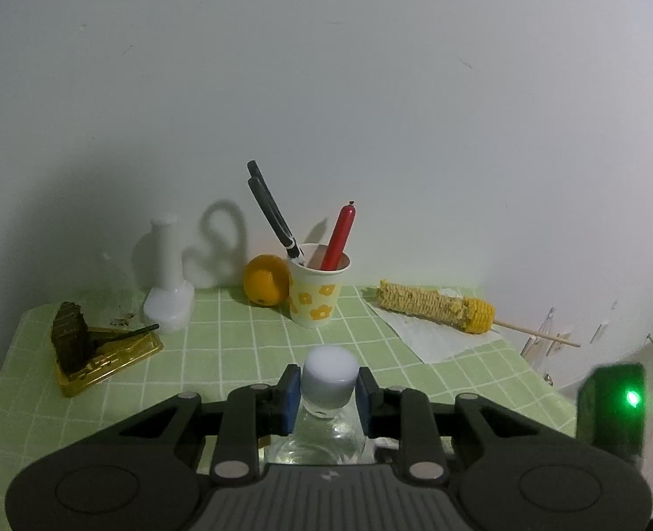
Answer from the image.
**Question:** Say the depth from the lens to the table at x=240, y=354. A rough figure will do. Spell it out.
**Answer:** Three hundred twenty-three millimetres

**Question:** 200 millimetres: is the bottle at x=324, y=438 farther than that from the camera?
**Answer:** No

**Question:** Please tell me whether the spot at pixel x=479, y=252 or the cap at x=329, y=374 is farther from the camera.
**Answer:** The spot at pixel x=479, y=252

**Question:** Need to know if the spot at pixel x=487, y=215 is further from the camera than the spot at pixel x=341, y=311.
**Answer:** Yes

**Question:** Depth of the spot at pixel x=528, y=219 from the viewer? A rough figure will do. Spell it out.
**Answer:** Five hundred seventeen millimetres

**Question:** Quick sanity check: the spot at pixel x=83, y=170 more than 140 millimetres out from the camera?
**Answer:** Yes

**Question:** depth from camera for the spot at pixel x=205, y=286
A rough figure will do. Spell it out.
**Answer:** Four hundred eighteen millimetres

